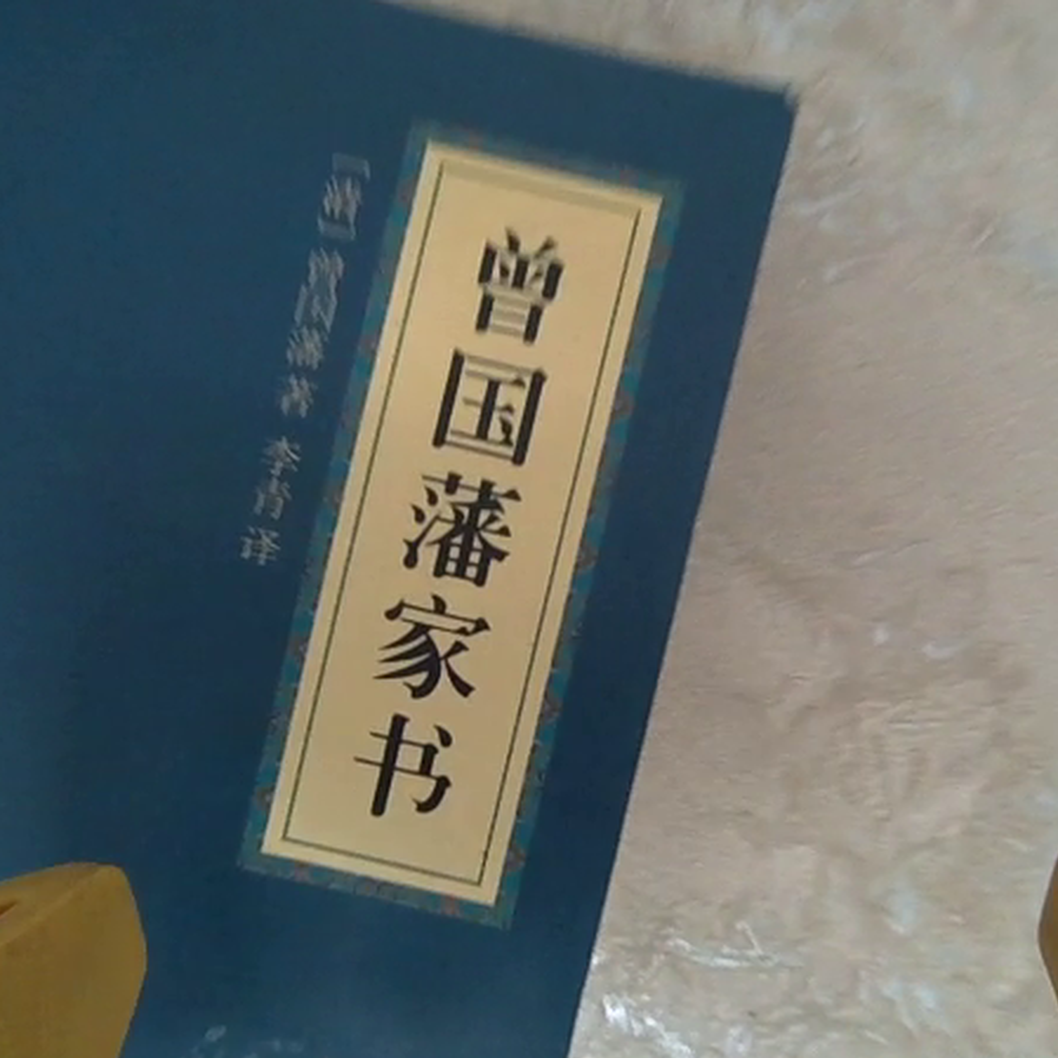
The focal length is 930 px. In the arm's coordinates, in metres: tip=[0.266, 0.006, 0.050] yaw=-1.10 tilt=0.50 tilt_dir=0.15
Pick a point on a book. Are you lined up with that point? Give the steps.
Book: at (64, 472)
Spot straight below the gripper: (559, 838)
Error right in the image ≈ -0.060 m
Error up in the image ≈ 0.046 m
Image right, in the arm's axes = (cos(yaw), sin(yaw)) = (cos(-1.10), sin(-1.10)) = (0.454, -0.891)
Image up, in the arm's axes = (-sin(yaw), cos(yaw)) = (0.891, 0.454)
Move = error right * image right + error up * image up = -0.060 * (0.454, -0.891) + 0.046 * (0.891, 0.454) = (0.014, 0.074) m
New position = tip + move = (0.266, 0.006) + (0.014, 0.074) = (0.280, 0.080) m
Distance to move = sqrt(0.014^2 + 0.074^2) = 0.075 m
Lined up (within 0.02 m)? 0.075 >= 0.02, so no
